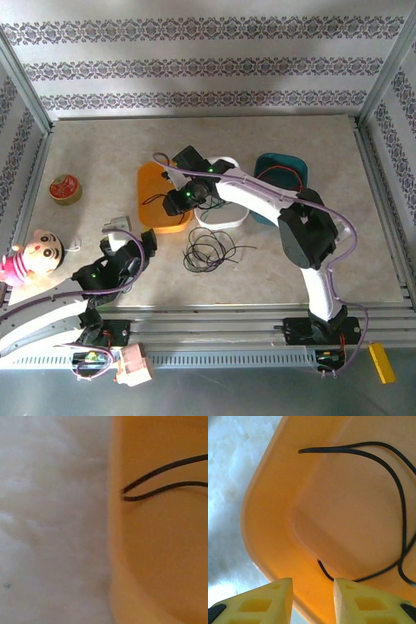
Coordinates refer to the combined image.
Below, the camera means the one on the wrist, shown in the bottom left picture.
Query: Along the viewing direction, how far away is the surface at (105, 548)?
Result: 24.4 cm
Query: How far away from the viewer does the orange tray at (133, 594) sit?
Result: 15.4 cm
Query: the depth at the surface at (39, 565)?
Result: 22.8 cm
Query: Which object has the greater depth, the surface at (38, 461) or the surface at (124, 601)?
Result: the surface at (38, 461)
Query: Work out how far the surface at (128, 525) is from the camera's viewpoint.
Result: 25.3 cm
